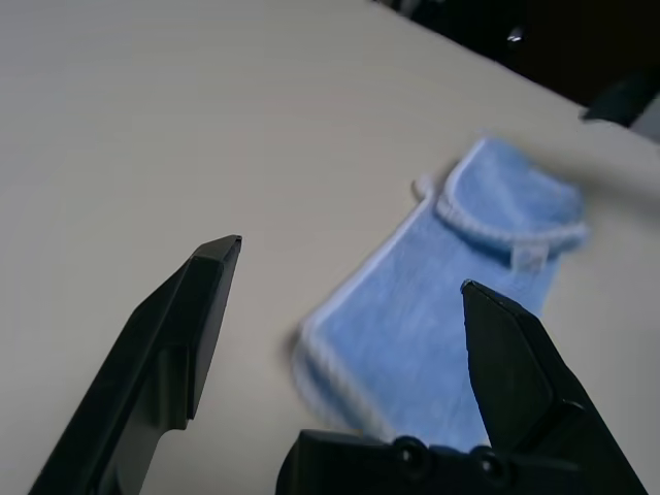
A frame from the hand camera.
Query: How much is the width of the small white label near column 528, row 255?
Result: 0.8 inches.
